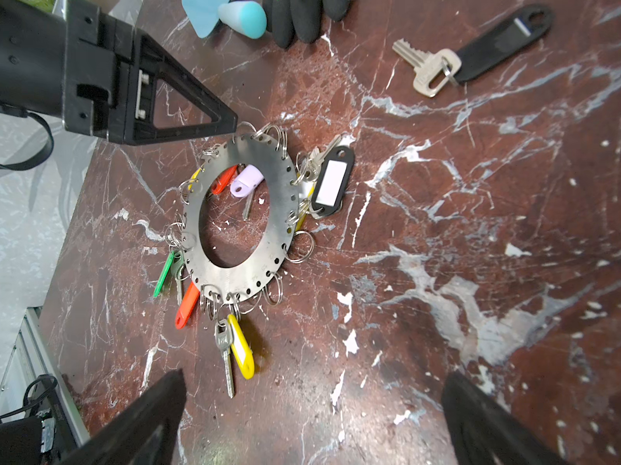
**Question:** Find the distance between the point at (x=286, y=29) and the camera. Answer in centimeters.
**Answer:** 23.2 centimeters

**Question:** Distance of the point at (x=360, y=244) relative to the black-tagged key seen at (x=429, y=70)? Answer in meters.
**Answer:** 0.108 meters

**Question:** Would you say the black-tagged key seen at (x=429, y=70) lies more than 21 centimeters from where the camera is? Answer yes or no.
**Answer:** no

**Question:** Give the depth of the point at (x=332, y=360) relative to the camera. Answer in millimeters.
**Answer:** 160 millimeters

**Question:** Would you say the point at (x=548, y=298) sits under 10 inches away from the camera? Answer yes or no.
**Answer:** yes

